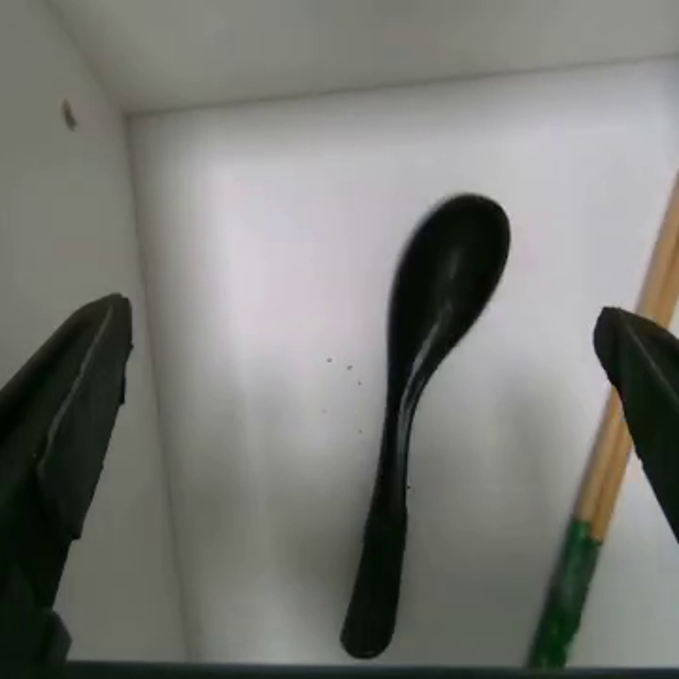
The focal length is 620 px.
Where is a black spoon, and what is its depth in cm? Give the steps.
Location: (451, 263)
Opposite edges: (345, 616), (473, 194)
Size in the image = √((473 - 345)² + (616 - 194)²) = 441 px
Real size ≈ 16.6 cm
Distance = focal length · real size / size in the image = 620 · 16.6 / 441 = 23.3 cm
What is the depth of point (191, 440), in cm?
23.3
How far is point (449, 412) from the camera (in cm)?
23.5
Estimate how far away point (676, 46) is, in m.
0.238
